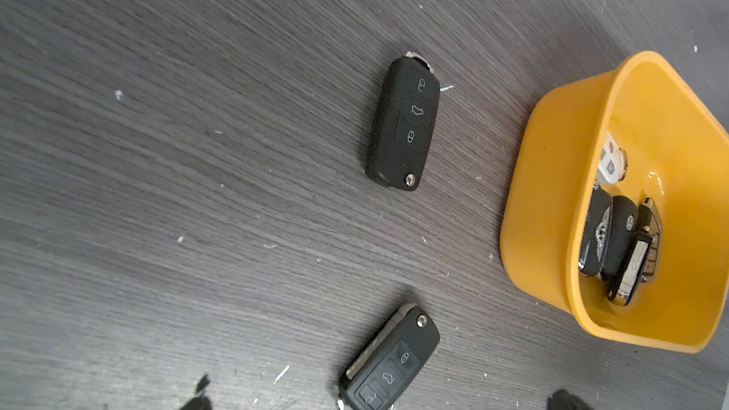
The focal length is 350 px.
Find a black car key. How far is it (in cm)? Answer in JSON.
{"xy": [384, 368], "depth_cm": 19.4}
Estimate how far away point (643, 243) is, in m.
0.30
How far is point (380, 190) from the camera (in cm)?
20.3
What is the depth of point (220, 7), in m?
0.15
